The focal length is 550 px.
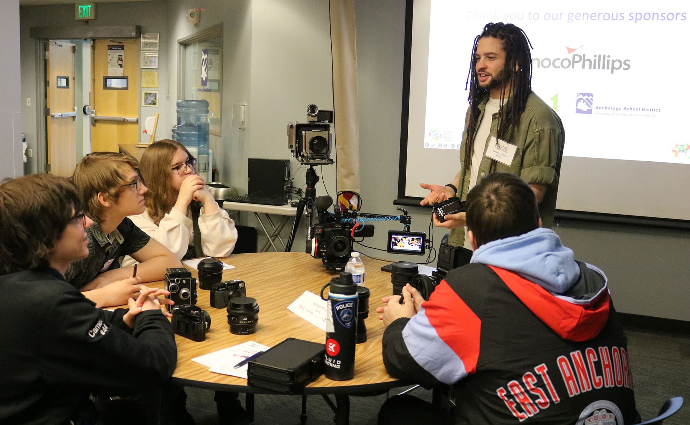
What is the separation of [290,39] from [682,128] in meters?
2.93

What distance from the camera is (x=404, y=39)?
429 centimetres

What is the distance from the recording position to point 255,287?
7.08 feet

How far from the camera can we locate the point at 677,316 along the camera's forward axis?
394 centimetres

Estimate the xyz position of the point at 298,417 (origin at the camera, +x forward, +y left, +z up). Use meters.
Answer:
(2.66, 0.22, -0.98)

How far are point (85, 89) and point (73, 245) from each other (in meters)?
9.03

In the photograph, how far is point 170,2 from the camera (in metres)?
7.33

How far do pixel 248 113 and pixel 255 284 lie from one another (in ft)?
8.90

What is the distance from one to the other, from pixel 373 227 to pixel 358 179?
2019 millimetres

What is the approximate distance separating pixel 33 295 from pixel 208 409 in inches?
67.5

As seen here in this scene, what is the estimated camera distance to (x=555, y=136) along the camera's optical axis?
248cm

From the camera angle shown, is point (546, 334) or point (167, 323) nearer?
point (546, 334)

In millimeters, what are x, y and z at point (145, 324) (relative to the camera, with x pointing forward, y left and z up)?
(1465, 528, -296)

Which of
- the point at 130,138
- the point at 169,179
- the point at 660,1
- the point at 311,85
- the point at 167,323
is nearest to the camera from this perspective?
the point at 167,323

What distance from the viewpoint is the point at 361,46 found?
14.5 feet

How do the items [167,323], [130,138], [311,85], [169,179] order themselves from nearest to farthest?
[167,323] < [169,179] < [311,85] < [130,138]

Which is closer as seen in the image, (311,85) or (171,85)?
(311,85)

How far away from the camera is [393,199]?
4.51m

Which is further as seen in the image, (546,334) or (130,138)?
(130,138)

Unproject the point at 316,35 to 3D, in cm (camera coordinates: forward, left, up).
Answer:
(446, 23, 143)

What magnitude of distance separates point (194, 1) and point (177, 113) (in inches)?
59.7

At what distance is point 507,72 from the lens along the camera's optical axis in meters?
2.61

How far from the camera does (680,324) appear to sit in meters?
3.94
